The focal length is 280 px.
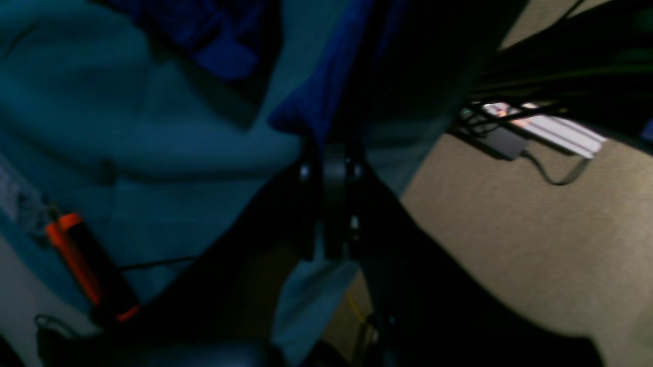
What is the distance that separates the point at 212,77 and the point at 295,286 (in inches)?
6.05

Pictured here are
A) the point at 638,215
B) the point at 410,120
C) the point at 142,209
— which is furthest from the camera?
the point at 638,215

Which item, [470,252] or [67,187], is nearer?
[67,187]

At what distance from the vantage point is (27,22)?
0.663ft

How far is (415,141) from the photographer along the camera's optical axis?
166mm

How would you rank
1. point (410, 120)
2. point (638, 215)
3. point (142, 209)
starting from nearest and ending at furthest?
point (410, 120)
point (142, 209)
point (638, 215)

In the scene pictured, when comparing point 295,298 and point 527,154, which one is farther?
point 527,154

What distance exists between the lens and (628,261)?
816mm

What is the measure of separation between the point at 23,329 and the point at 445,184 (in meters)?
0.961

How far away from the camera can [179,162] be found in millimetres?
202

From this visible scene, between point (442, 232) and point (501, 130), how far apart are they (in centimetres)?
36.7

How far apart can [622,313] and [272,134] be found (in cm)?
126.0

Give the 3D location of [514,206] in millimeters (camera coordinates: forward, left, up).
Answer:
(853, -564, -61)

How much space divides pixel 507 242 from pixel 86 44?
3.469 feet

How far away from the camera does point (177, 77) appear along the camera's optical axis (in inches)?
7.24

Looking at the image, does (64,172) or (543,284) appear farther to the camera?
(543,284)

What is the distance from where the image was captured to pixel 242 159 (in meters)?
0.189

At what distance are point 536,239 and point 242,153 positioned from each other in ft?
3.277

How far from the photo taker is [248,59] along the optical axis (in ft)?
0.537

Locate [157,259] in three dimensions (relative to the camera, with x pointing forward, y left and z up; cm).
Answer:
(23.9, 15.1, -6.4)

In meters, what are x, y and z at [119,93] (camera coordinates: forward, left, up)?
(0.200, 0.155, 0.068)

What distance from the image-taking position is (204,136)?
0.627ft

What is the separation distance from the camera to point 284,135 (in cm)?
17.7
